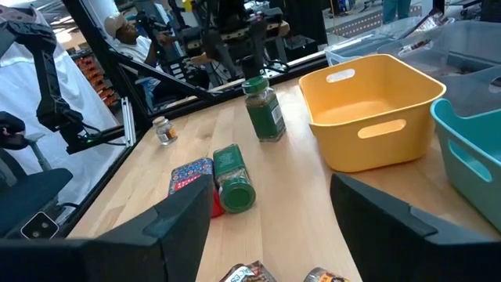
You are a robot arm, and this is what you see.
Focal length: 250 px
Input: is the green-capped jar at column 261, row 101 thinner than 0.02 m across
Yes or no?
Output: No.
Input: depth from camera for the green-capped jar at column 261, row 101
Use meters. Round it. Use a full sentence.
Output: In camera coordinates, the green-capped jar at column 261, row 101 has a depth of 0.40 m.
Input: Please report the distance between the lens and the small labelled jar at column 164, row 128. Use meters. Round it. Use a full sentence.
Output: The depth of the small labelled jar at column 164, row 128 is 0.61 m.
